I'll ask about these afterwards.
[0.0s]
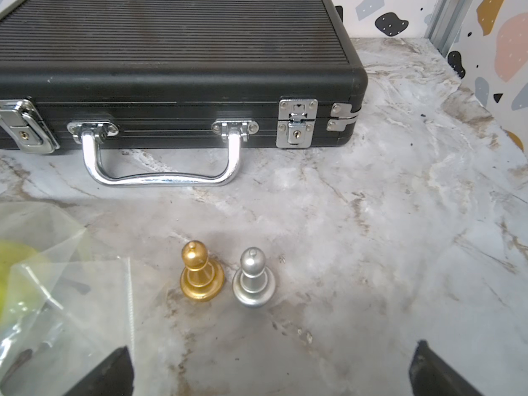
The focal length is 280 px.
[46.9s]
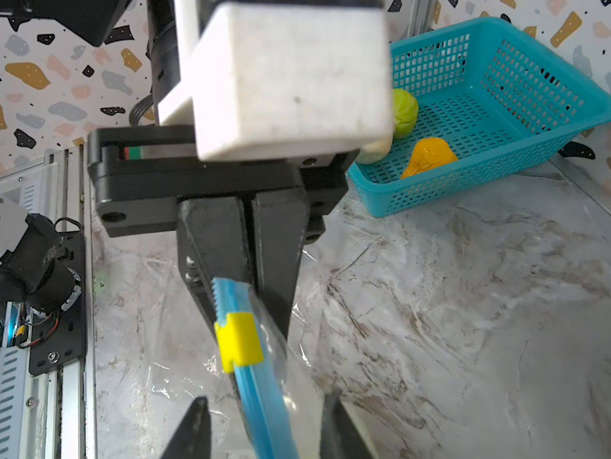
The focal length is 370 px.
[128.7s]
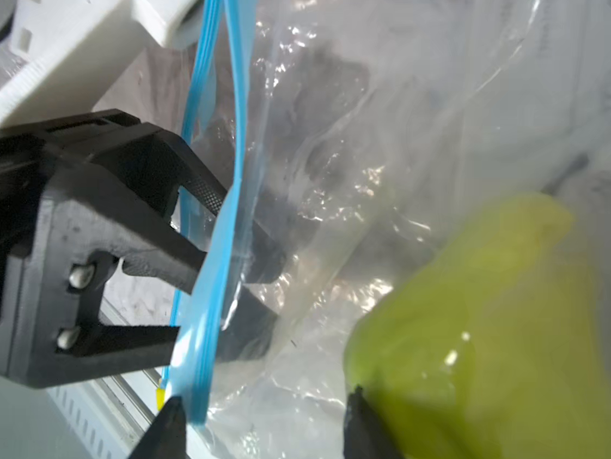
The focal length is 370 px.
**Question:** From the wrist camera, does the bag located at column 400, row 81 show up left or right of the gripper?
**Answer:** right

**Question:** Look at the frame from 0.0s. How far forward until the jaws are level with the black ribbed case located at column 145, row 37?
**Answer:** Estimated 17.5 centimetres.

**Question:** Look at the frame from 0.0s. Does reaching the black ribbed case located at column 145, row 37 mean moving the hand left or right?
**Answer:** Left for the black ribbed case located at column 145, row 37.

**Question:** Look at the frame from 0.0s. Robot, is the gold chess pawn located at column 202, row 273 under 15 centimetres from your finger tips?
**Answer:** Yes.

